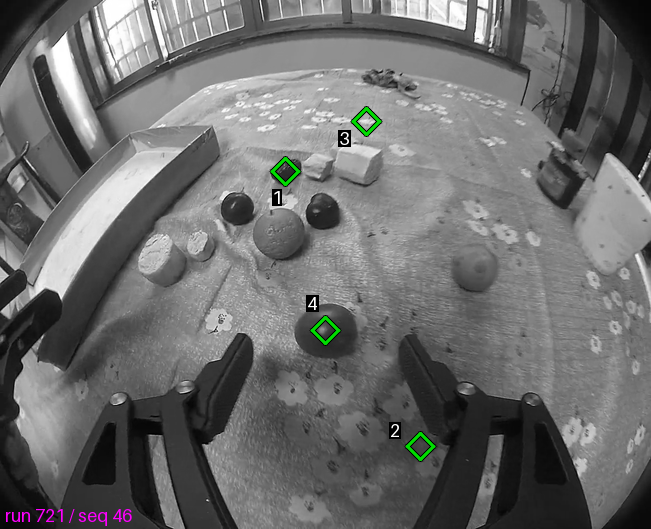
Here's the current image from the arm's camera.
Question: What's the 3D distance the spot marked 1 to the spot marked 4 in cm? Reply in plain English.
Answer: About 15.1cm.

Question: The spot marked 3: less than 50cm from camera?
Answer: Yep.

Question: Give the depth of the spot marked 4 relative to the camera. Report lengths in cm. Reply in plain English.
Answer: 11.8cm from the camera.

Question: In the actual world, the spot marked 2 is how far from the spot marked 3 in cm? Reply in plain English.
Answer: 34.1cm or so.

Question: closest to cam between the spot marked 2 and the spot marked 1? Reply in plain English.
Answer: The nearer one is the spot marked 2.

